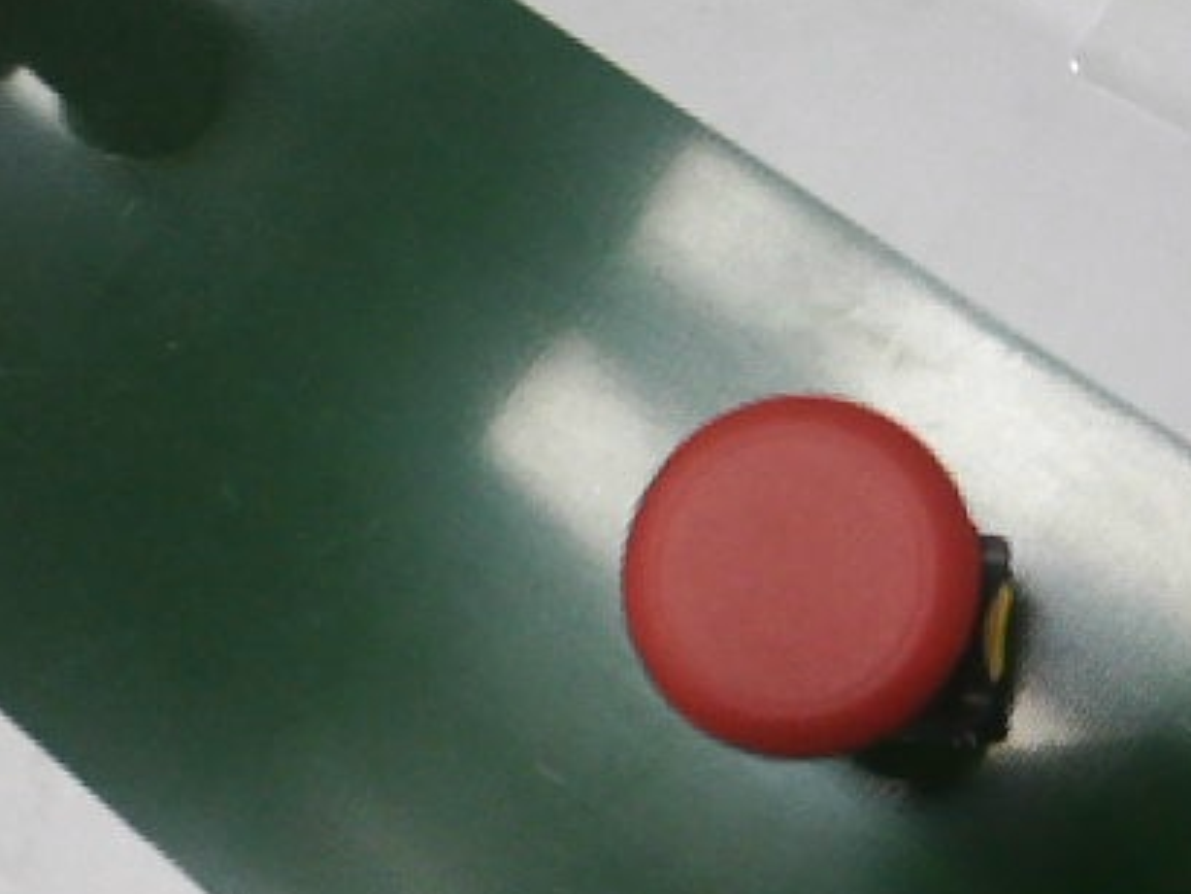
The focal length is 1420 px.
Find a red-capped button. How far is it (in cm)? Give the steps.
Location: (802, 551)
Edges: (802, 397), (802, 755)
Apparent size = 755 - 397 = 358 px
Real size ≈ 3.1 cm
Depth = focal length · real size / apparent size = 1420 · 3.1 / 358 = 12.3 cm
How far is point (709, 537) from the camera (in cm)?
12.4
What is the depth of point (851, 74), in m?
0.30
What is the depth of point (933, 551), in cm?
12.1
